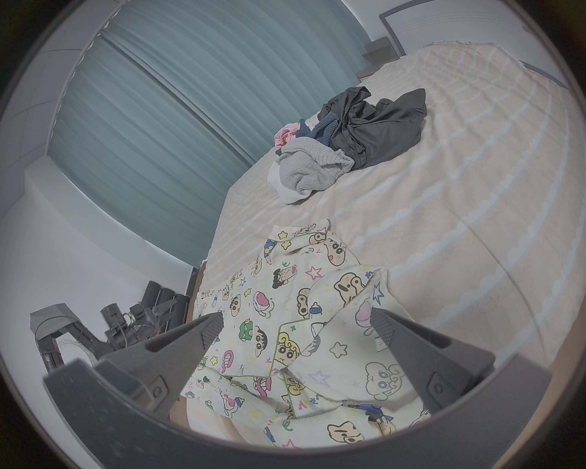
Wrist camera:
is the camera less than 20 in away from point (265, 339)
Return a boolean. true
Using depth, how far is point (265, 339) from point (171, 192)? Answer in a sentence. A straight line from point (265, 339) to point (171, 192) would be 71 in long.
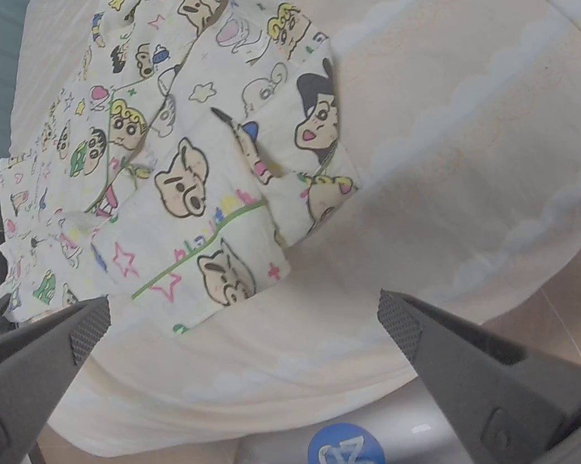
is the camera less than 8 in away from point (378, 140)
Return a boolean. true
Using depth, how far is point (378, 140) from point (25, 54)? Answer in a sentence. A straight line from point (378, 140) to point (25, 54) would be 39 in long.
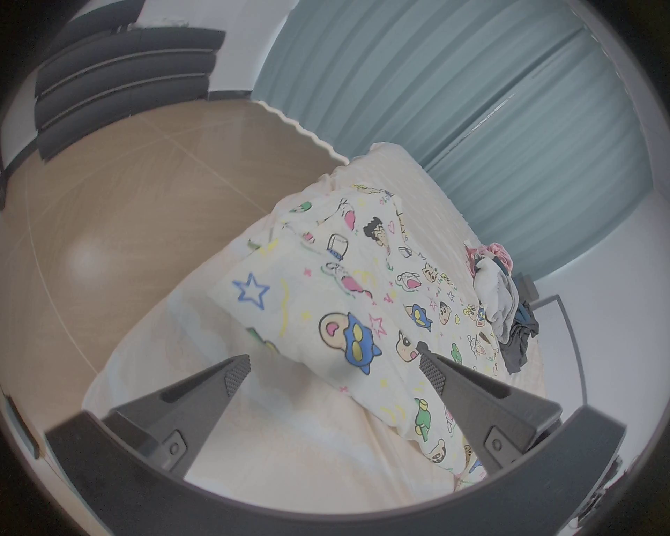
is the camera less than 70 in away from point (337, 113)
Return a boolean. true
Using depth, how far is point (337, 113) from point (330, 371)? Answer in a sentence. A straight line from point (337, 113) to point (330, 371) would be 67 in long.
